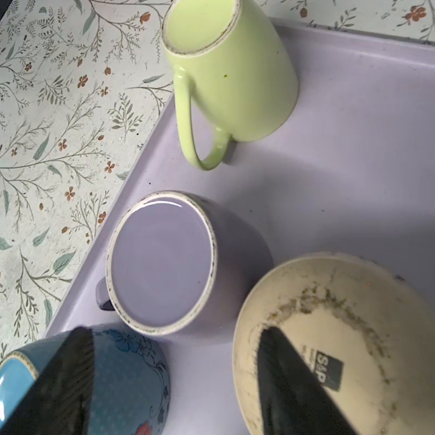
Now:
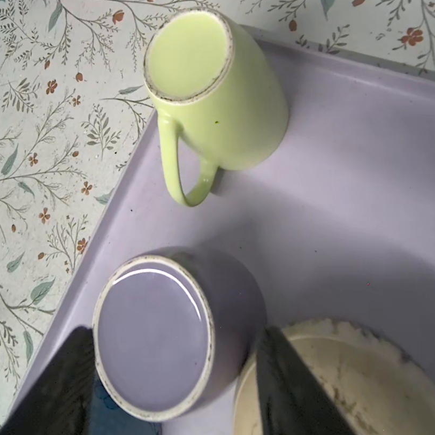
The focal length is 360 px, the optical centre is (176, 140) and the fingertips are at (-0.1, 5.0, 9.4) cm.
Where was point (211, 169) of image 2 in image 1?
[224, 137]
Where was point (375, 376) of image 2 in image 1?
[367, 282]
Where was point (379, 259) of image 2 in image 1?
[385, 214]
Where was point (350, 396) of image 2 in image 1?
[341, 294]
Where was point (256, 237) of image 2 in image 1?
[266, 202]
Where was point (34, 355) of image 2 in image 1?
[52, 321]
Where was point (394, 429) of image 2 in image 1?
[383, 321]
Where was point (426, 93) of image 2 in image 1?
[429, 60]
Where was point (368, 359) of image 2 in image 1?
[362, 271]
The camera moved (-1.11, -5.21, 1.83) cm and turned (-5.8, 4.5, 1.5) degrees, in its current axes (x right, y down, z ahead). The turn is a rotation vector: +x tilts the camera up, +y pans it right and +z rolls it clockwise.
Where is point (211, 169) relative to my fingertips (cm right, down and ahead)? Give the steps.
Match in image 1: (224, 137)
Lens distortion: small
Corrected for the turn = (224, 137) rotated by (5.8, -4.5, -1.5) degrees = (195, 100)
Shift in y = 100 − 169 = -69 px
Pixels from centre = 100 − 140 = -40 px
Depth = (focal length × move down − pixels from centre × move ahead) / shift = (360 × (-5.21) − (-40) × 1.83) / (-69) = (-1875.6 − (-73.2)) / (-69) = -1802.4 / (-69) = 26.1 cm
Right of the camera = (x − centre x) × depth / focal length = (211 − 176) × 26.1 / 360 = 2.5 cm
Down from the camera = (y − centre y) × depth / focal length = (169 − 140) × 26.1 / 360 = 2.1 cm
Offset = (right, down, depth) − fingertips = (2.5, 2.1, 26.1) − (-0.1, 5.0, 9.4) = (2.6, -2.9, 16.7) cm
Between the fingers? no
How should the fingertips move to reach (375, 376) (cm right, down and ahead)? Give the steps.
Match in image 1: (367, 282)
Lens distortion: small
Corrected for the turn = (367, 282) rotated by (5.8, -4.5, -1.5) degrees = (330, 233)
Shift in y = 233 − 376 = -143 px
Pixels from centre = 233 − 140 = 93 px
Depth = (focal length × move down − pixels from centre × move ahead) / shift = (360 × (-5.21) − 93 × 1.83) / (-143) = (-1875.6 − 170.19) / (-143) = -2045.79 / (-143) = 14.3 cm
Right of the camera ≈ 7.9 cm
Down from the camera ≈ 8.8 cm
Offset = (right, down, depth) − fingertips = (7.9, 8.8, 14.3) − (-0.1, 5.0, 9.4) = (8.0, 3.8, 4.9) cm
Between the fingers? no
